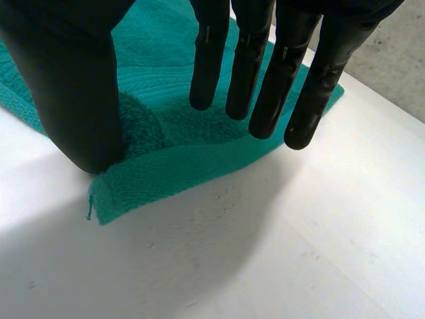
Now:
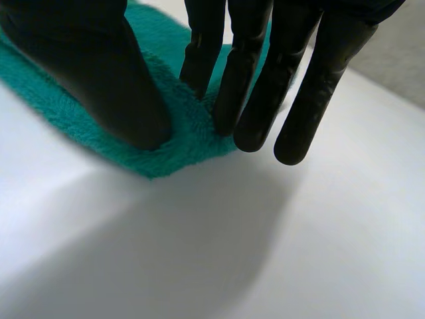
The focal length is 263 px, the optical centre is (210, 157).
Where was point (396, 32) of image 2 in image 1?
[405, 43]
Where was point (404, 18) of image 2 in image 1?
[415, 30]
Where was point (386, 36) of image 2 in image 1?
[395, 47]
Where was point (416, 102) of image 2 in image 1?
[420, 116]
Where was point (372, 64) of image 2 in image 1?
[379, 75]
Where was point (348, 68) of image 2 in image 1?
[353, 77]
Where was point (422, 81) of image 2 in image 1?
out of view
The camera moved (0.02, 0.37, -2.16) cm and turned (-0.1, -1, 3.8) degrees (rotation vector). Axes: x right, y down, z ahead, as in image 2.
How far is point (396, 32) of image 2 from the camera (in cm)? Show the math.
Match in image 1: (405, 43)
Lens distortion: small
Corrected for the turn = (405, 43) rotated by (0.1, 1, -3.8) degrees = (404, 28)
Shift in x = 404 - 396 = 8 px, too small to triangulate
Depth ~ 51.2 cm
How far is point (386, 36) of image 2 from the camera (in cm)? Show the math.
Match in image 1: (395, 47)
Lens distortion: small
Corrected for the turn = (395, 47) rotated by (0.1, 1, -3.8) degrees = (394, 33)
Shift in x = 394 - 386 = 8 px, too small to triangulate
Depth ~ 52.2 cm
